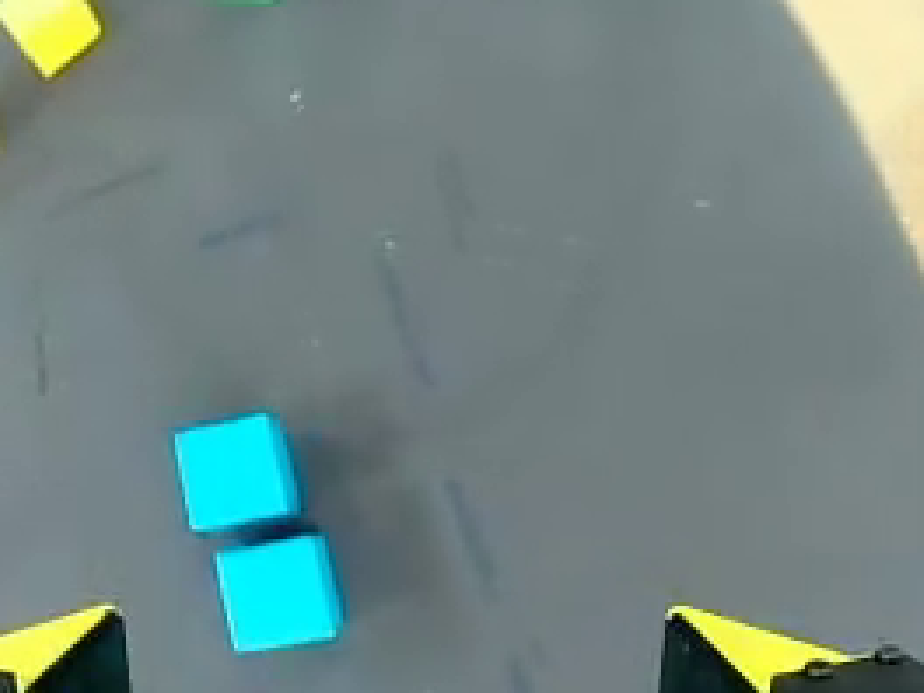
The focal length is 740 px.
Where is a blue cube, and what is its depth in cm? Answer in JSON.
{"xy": [239, 481], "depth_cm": 21.1}
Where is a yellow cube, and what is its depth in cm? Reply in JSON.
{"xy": [43, 15], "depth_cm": 25.3}
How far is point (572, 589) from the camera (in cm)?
23.2
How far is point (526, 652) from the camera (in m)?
0.23
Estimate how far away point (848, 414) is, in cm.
24.4
